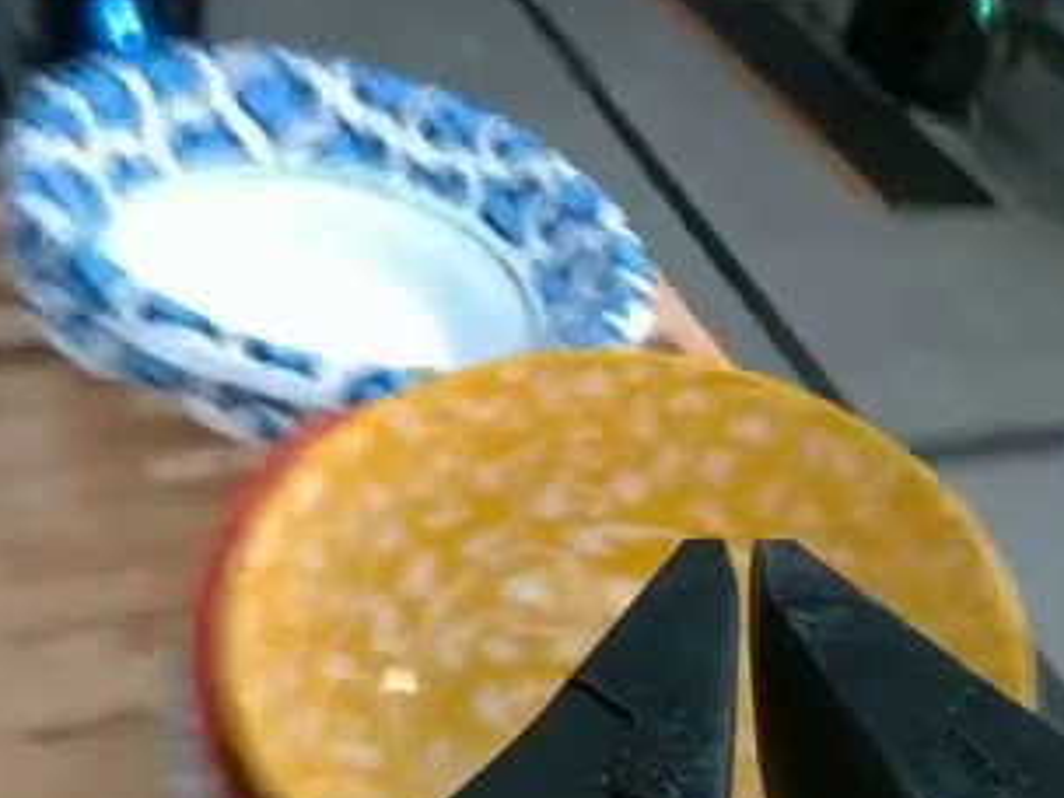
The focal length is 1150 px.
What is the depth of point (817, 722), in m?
0.077
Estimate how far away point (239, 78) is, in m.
0.374
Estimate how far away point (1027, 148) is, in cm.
340.3
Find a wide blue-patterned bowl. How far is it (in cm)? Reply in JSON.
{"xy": [302, 236], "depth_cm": 36.7}
